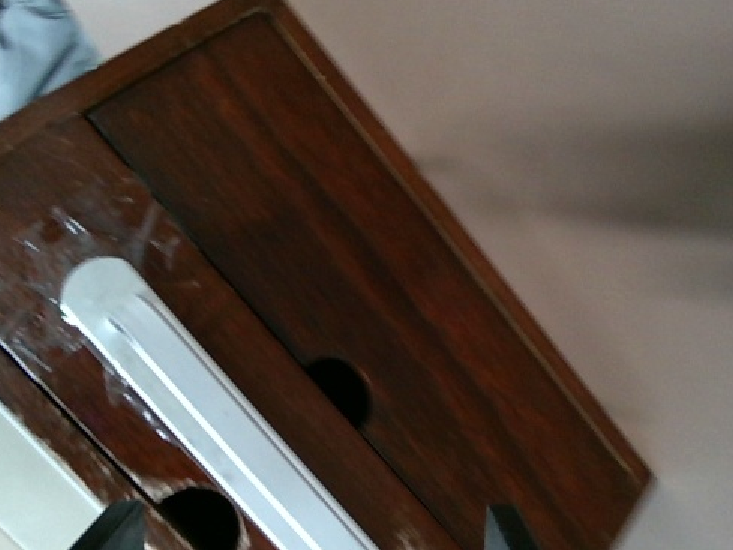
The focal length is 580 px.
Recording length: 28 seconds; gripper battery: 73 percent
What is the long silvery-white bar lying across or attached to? The dark brown wooden furniture
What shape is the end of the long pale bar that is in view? The end of the bar is rounded.
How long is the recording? The recording is 28 seconds long.
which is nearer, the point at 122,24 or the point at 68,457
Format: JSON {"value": "point at 68,457"}
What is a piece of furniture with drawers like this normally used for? Storing things
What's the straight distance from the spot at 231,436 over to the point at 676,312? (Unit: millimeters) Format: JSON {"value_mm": 204}
